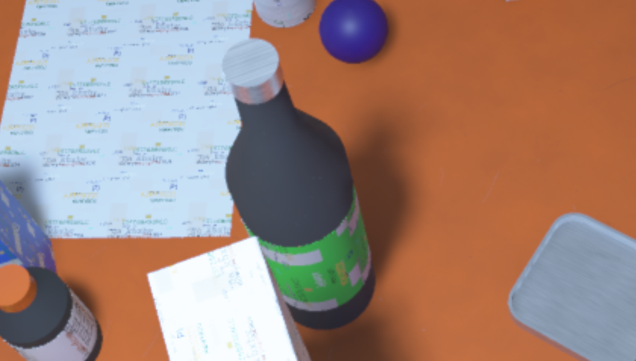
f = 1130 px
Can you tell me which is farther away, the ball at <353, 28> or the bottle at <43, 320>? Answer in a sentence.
That's the ball.
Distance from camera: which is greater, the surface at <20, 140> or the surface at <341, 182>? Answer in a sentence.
The surface at <20, 140> lies farther out.
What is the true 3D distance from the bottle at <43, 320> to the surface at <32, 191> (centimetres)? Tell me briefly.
Roughly 18.4 centimetres.
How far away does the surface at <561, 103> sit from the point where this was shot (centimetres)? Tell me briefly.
Approximately 89.6 centimetres.
